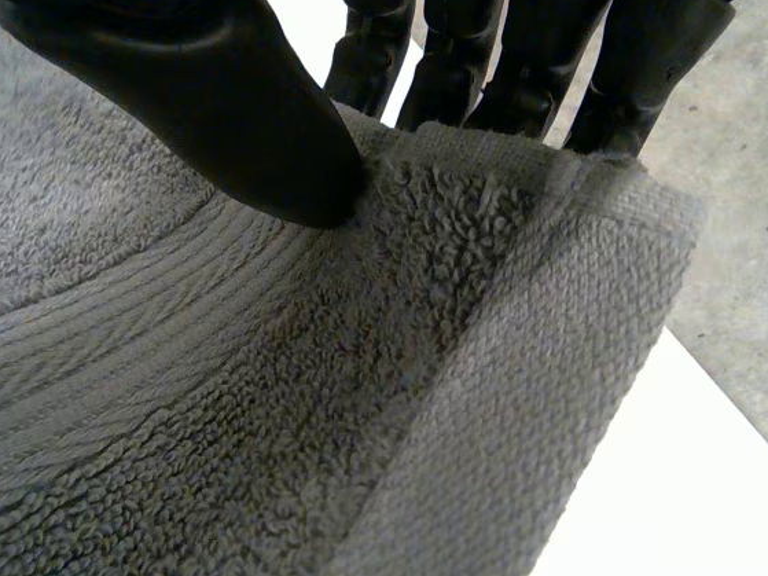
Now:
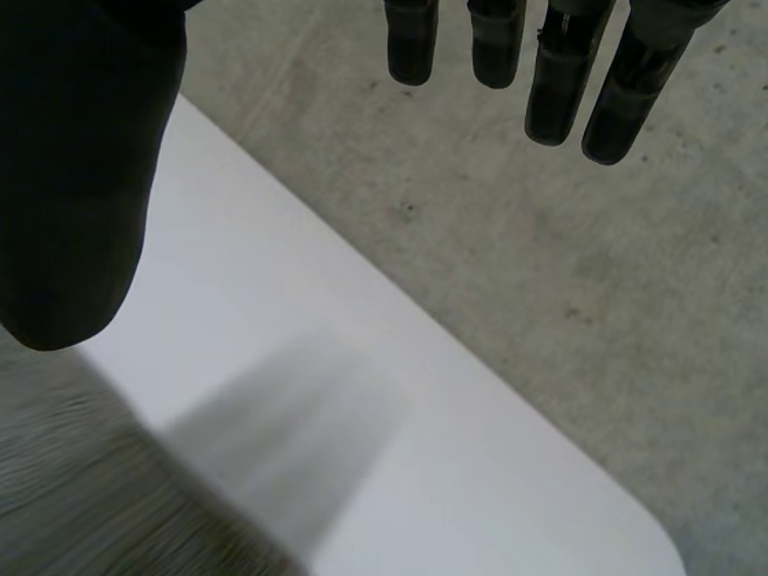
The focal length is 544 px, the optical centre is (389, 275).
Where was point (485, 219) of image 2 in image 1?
[710, 162]
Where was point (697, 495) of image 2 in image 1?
out of view
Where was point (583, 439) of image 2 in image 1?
out of view
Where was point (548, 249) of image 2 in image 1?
out of view
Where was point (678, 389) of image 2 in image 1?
out of view
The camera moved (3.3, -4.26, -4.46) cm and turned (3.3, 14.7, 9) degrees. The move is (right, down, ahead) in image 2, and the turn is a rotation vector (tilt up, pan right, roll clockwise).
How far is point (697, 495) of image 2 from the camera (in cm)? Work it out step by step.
Same point in image 1: out of view, so can't triangulate
Estimated depth ≈ 55.5 cm
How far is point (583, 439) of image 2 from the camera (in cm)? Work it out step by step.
Same point in image 1: out of view, so can't triangulate
Estimated depth ≈ 58.0 cm
